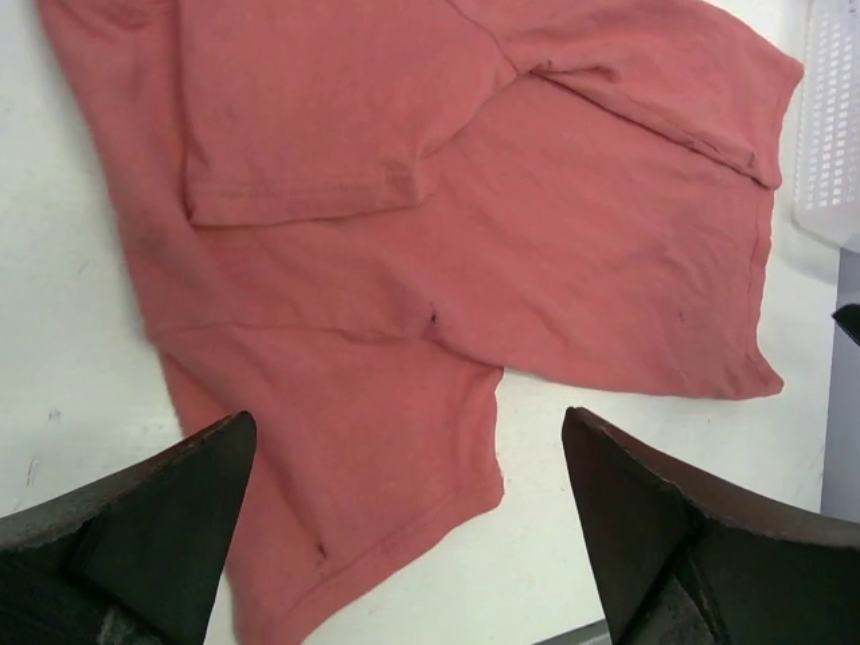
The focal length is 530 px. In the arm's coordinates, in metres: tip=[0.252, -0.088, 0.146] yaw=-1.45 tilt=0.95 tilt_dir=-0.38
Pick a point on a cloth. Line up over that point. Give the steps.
Cloth: pixel (383, 202)
Where the gripper would land: (270, 365)
Offset right in the image ≈ 0.062 m
Offset up in the image ≈ 0.086 m
Image right, in the arm's axes = (cos(yaw), sin(yaw)) = (cos(-1.45), sin(-1.45)) = (0.121, -0.993)
Image up, in the arm's axes = (-sin(yaw), cos(yaw)) = (0.993, 0.121)
Move = offset right × image right + offset up × image up = 0.062 × (0.121, -0.993) + 0.086 × (0.993, 0.121) = (0.093, -0.051) m
New position = tip + move = (0.252, -0.088) + (0.093, -0.051) = (0.345, -0.139) m
Distance to move = √(0.093² + (-0.051)²) = 0.106 m
Already lined up (within 0.02 m)? 0.106 ≥ 0.02, so no
